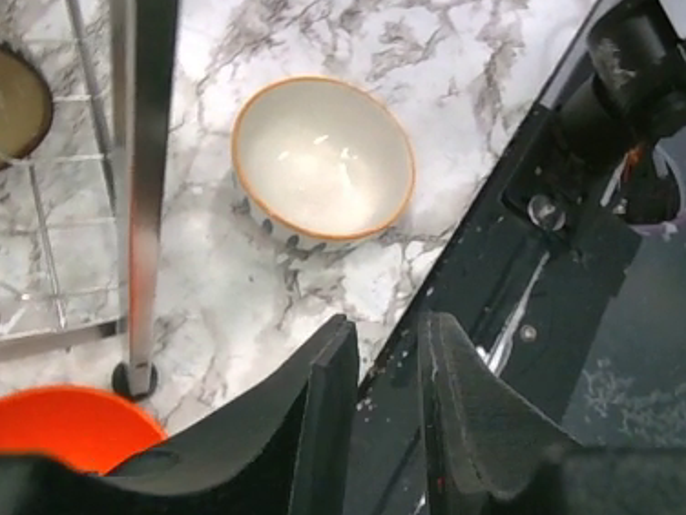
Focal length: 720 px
Input: Give the depth of pixel (365, 362) relative to the camera. (in inches) Tell me briefly.
Output: 17.5 in.
Input: From this vantage point, how far off is pixel (236, 221), in inches? Tell me briefly.
Output: It's about 18.0 in away.
Input: Estimate depth: pixel (613, 273). (in inches) Tell me briefly.
Output: 20.6 in.
Input: What distance separates pixel (557, 223) from the camera, in inches? Tell me briefly.
Output: 20.5 in.
Input: What distance separates pixel (453, 57) from the camera, in inches? Tell me briefly.
Output: The camera is 22.3 in from pixel (453, 57).
Input: Give the depth of pixel (610, 117) relative to the camera. (in inches) Tell me briefly.
Output: Approximately 19.7 in.
Input: Could you estimate how far pixel (312, 61) is from the camera, in inches? Tell me briefly.
Output: I'd say 20.6 in.
